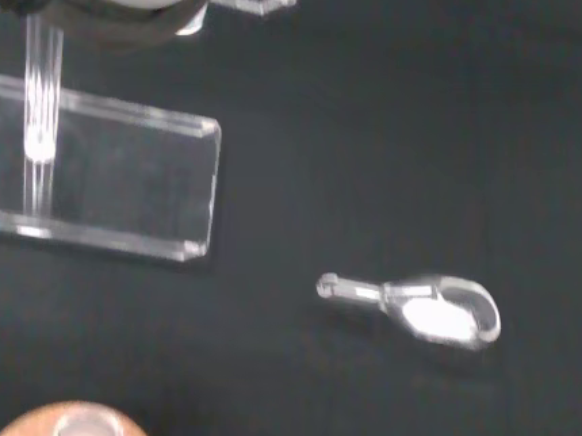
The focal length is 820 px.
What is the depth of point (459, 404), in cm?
45.1
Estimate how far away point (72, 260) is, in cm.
43.4
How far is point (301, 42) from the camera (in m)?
0.570
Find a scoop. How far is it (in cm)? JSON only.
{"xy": [424, 308], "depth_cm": 46.5}
